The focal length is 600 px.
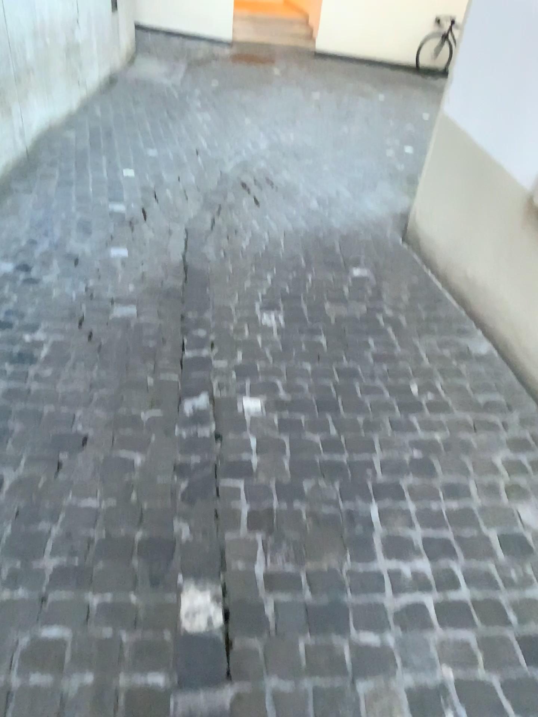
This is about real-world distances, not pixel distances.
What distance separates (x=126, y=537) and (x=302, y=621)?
52cm

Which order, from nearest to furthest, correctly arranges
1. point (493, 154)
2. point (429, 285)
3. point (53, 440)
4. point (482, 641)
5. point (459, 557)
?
point (482, 641) < point (459, 557) < point (53, 440) < point (493, 154) < point (429, 285)

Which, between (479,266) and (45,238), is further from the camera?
(45,238)

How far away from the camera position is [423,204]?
10.9 feet

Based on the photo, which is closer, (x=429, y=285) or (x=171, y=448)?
(x=171, y=448)

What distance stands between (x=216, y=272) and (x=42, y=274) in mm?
867

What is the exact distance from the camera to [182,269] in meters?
3.18

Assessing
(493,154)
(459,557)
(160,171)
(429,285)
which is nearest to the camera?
(459,557)

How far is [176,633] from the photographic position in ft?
4.56

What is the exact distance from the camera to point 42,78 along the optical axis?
14.1 ft

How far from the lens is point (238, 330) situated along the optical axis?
2.64m

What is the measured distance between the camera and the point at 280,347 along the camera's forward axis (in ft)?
8.34

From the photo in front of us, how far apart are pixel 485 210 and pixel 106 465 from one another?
190 cm

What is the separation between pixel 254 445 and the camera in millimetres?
1998

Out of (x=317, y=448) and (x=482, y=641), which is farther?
(x=317, y=448)

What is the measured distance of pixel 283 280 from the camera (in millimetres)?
3137

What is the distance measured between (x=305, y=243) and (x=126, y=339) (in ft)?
4.99

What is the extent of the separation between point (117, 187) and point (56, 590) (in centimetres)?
330

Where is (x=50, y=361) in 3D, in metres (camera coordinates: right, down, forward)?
(-0.83, 0.04, 2.29)

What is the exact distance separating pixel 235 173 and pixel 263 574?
153 inches

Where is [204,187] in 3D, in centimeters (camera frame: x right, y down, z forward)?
(-47, -122, 447)

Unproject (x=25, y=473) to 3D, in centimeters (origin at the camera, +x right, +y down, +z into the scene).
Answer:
(-72, 37, 178)

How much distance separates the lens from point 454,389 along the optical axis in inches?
92.4
